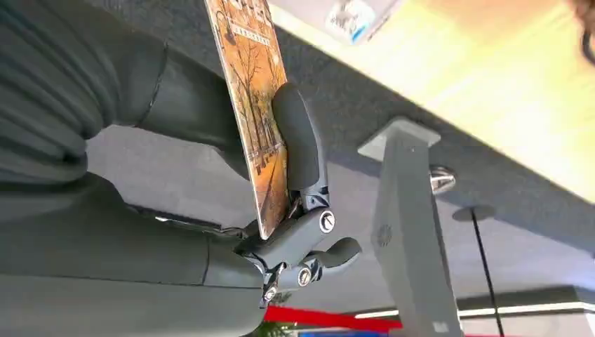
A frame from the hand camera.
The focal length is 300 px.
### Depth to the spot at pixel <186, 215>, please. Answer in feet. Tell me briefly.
6.5 feet from the camera.

